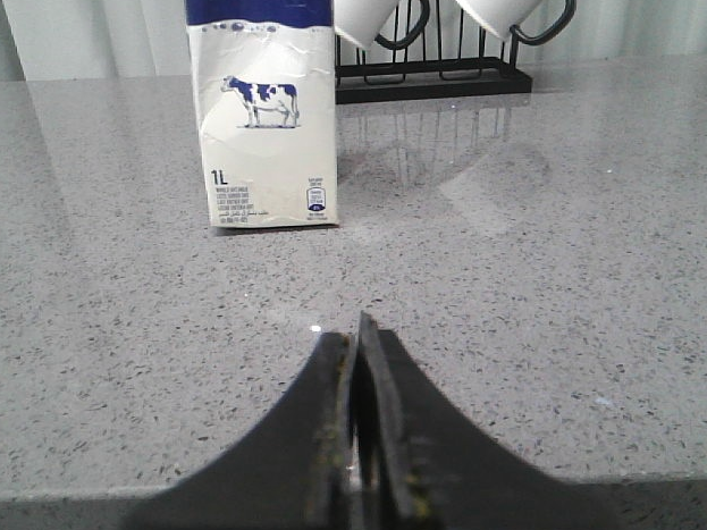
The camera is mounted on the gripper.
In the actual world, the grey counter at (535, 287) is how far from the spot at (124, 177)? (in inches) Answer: 11.9 in
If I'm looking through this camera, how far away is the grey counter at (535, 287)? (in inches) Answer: 10.4 in
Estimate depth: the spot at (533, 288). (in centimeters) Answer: 26.3 cm
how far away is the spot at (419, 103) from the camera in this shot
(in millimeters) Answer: 568 mm
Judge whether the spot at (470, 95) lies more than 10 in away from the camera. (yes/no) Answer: yes
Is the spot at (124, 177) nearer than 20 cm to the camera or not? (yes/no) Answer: no
